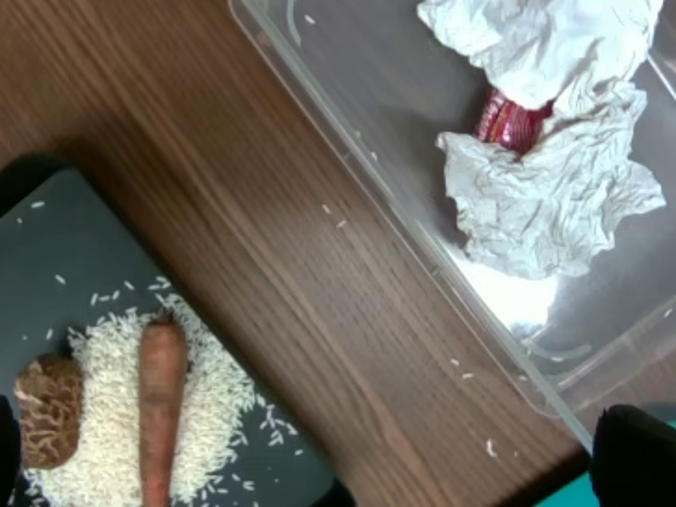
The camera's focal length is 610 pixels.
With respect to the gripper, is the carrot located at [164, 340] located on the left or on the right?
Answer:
left
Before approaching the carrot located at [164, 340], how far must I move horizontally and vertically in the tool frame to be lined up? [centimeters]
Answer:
left by 7.7 and down by 13.2
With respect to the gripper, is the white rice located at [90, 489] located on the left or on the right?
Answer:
left
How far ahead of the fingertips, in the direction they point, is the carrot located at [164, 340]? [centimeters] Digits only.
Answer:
19.3
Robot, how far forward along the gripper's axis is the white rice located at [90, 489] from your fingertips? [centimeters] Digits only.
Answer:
17.7
